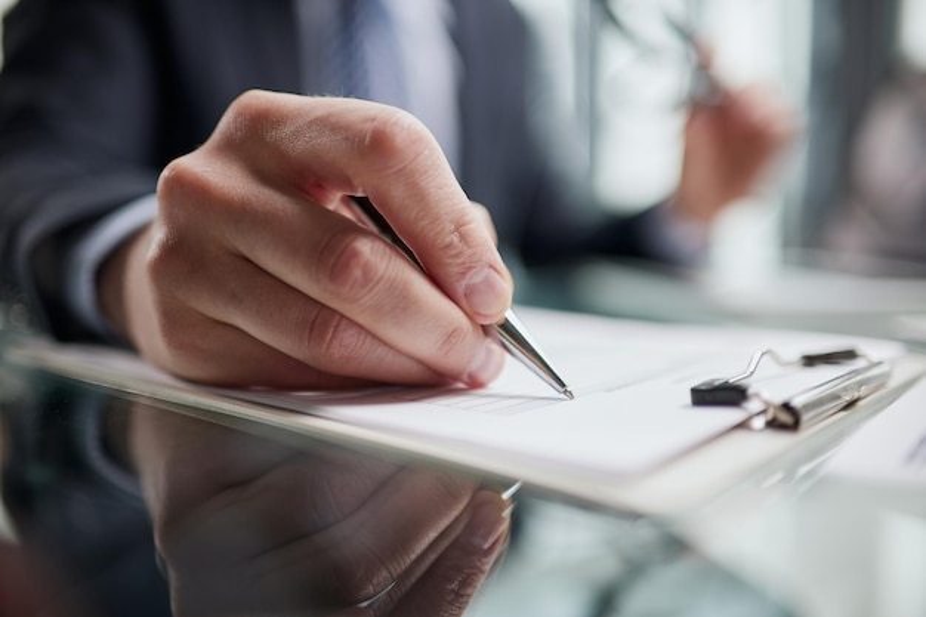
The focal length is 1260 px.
Operator: How long is the white paper sheet at <528, 409> (millimeters)? Number only.
Robot: 290
Operator: Estimate depth: the white paper sheet at <528, 409>. In millimeters, please. Number only.
Robot: 403
